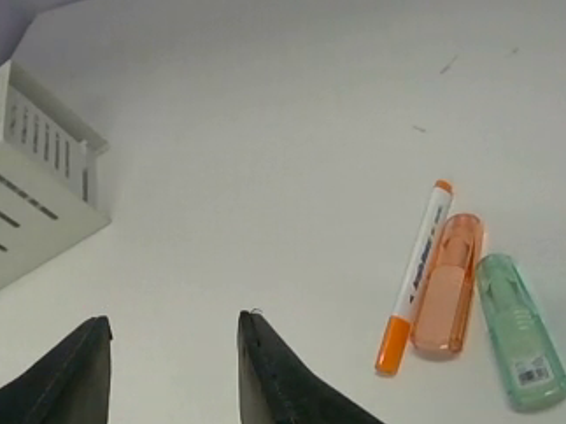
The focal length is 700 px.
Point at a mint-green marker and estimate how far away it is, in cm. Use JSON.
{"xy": [531, 370], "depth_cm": 32.2}
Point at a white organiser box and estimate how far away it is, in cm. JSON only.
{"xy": [2, 198], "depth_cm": 57.8}
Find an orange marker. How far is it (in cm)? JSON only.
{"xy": [391, 353], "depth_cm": 37.9}
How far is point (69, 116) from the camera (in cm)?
64.0
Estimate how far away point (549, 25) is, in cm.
44.0
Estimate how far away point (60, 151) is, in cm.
60.8
